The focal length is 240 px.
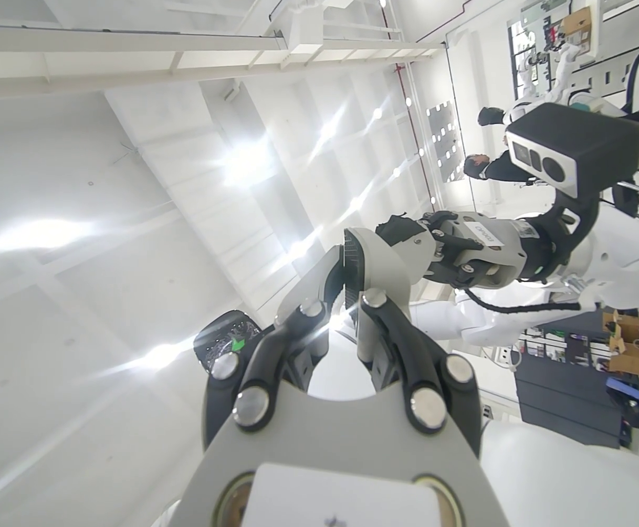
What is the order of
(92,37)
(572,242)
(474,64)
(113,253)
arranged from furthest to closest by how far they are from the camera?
1. (474,64)
2. (113,253)
3. (92,37)
4. (572,242)

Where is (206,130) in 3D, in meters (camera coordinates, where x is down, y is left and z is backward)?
(-2.679, 2.226, -4.688)

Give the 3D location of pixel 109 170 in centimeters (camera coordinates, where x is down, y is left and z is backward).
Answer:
(-164.5, 357.9, -431.2)

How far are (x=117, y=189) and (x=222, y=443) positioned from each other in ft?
18.741

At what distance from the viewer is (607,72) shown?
1843 millimetres

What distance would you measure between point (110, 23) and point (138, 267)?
3.653 meters

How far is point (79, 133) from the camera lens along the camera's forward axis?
160.31 inches

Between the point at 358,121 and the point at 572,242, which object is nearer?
the point at 572,242

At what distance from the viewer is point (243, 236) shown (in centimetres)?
559.6

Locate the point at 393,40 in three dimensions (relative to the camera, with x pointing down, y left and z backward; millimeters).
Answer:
(-6342, -2108, -5837)

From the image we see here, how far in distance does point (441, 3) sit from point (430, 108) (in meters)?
2.195

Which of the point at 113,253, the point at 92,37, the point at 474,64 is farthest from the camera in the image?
the point at 474,64

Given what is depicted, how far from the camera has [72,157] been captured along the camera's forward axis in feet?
13.196

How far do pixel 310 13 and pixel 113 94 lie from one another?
12.269 feet

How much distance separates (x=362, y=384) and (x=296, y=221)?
5.910 metres

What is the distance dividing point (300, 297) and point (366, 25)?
8226 millimetres

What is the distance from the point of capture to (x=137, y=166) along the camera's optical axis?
454.9cm

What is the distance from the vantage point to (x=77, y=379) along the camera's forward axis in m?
4.358

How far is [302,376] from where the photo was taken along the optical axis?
88mm

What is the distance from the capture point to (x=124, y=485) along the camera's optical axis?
4671mm

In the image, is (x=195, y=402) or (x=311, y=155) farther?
(x=311, y=155)

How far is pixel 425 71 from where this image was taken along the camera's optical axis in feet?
19.304

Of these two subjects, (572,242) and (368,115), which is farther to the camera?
(368,115)
